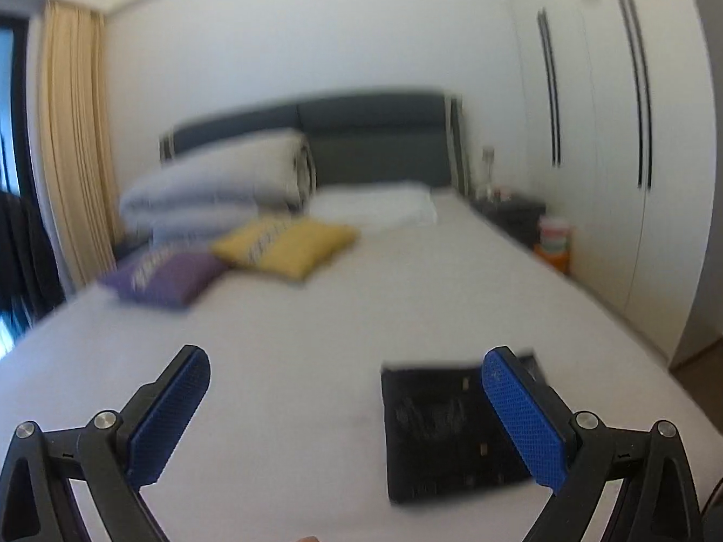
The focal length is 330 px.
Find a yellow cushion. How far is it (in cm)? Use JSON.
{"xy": [285, 247], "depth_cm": 107.8}
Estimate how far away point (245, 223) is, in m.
1.507
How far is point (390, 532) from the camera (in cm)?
28.6
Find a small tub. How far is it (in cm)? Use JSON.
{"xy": [555, 236], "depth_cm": 165.1}
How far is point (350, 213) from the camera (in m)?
1.647
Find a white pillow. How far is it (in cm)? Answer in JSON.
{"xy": [374, 204], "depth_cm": 169.8}
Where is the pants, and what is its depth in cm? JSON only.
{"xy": [455, 433], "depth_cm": 39.2}
